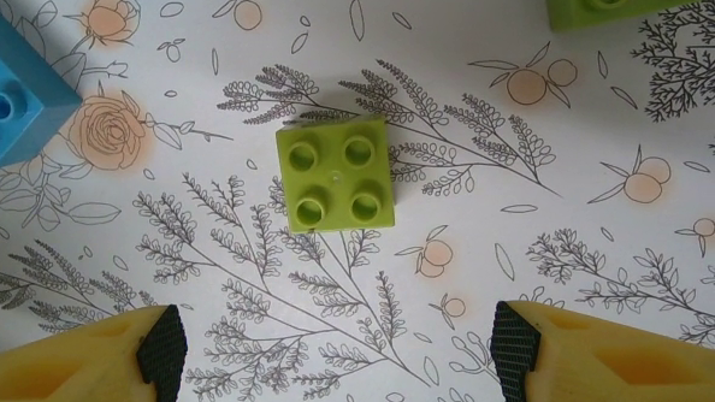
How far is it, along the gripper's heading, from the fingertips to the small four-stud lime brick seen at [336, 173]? ~5.0 centimeters
